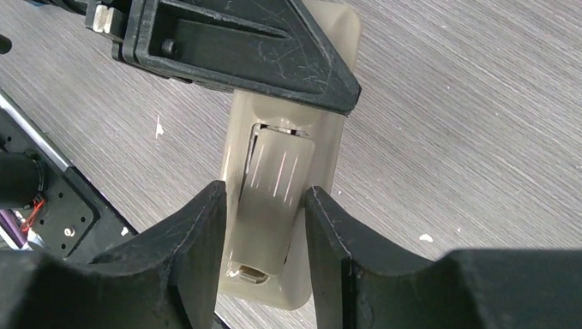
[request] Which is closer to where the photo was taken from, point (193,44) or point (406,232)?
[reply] Point (193,44).
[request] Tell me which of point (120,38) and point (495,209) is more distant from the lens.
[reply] Point (495,209).
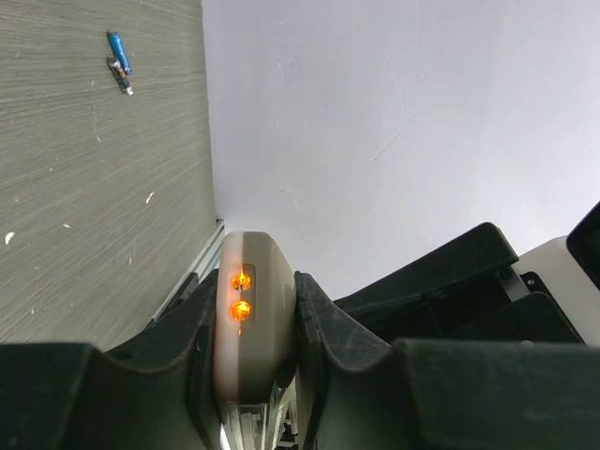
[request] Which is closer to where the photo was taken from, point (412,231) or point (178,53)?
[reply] Point (178,53).
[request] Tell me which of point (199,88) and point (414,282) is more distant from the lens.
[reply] Point (199,88).
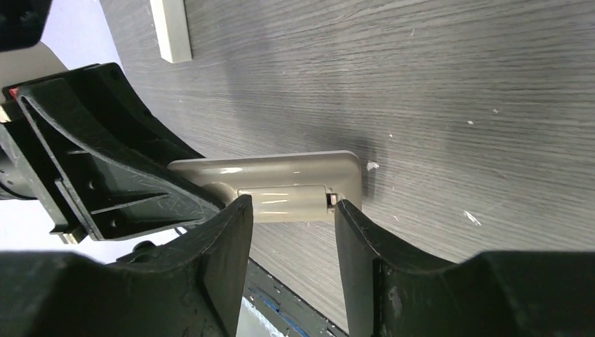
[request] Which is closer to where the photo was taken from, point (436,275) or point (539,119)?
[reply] Point (436,275).
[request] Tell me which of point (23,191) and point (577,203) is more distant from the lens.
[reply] Point (23,191).
